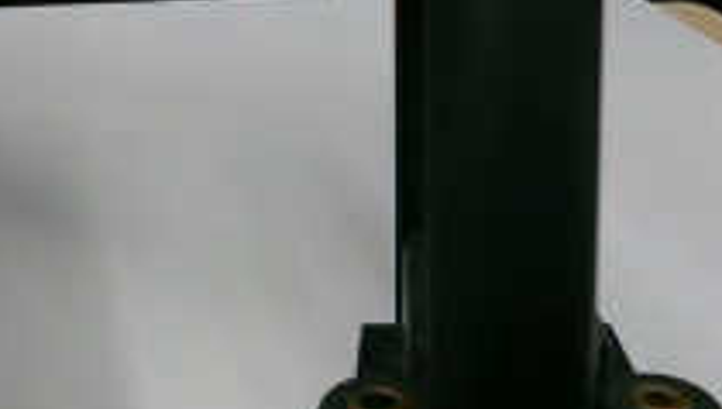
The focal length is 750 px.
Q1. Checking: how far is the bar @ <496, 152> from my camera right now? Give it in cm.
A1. 6

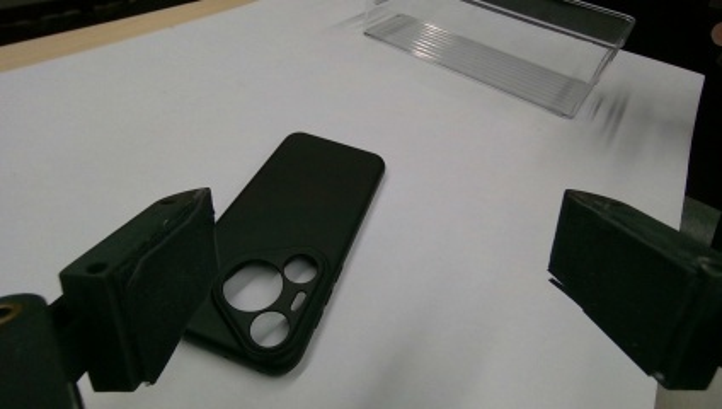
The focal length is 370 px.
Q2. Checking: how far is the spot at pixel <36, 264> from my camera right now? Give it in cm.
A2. 19

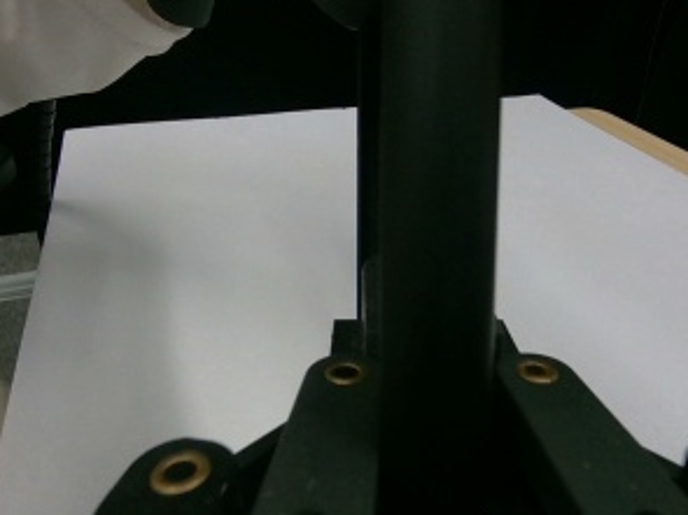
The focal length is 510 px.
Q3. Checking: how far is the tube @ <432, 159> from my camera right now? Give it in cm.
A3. 5

